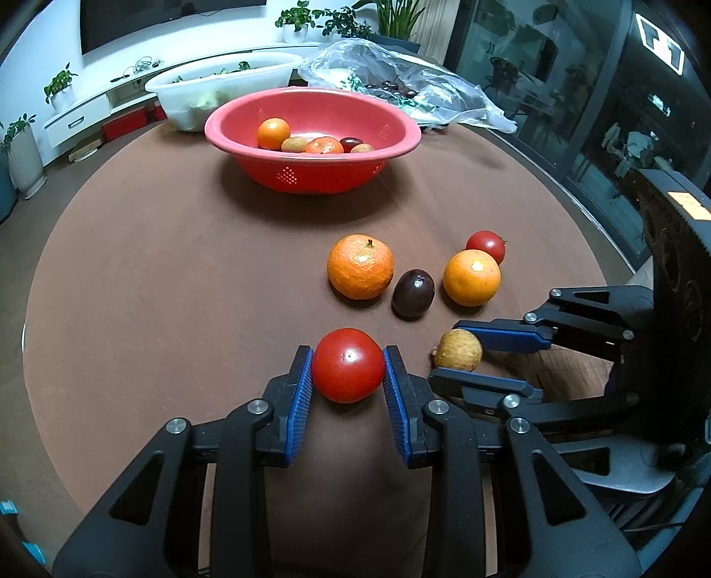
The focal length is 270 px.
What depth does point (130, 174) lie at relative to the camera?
22.7cm

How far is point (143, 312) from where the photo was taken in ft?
0.466

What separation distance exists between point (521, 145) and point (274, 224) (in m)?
2.534

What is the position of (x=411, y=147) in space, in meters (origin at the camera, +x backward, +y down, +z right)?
(-0.191, -0.107, 0.050)

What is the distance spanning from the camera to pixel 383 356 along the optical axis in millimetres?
111

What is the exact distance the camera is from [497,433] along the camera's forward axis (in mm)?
68

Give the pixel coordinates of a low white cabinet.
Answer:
[80, 111]

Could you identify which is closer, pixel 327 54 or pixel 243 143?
pixel 243 143

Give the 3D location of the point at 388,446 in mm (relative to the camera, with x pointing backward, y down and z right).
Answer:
(-122, 82, 21)

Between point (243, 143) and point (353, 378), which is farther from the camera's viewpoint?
point (243, 143)

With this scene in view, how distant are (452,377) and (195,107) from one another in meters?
0.373

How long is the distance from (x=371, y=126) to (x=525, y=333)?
25.6cm

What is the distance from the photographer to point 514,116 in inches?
72.09

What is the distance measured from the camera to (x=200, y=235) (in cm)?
18.5

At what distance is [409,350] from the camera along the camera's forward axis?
15.6cm

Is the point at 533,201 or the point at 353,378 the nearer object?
the point at 353,378

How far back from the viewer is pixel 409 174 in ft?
0.892

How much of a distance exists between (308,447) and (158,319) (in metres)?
0.118
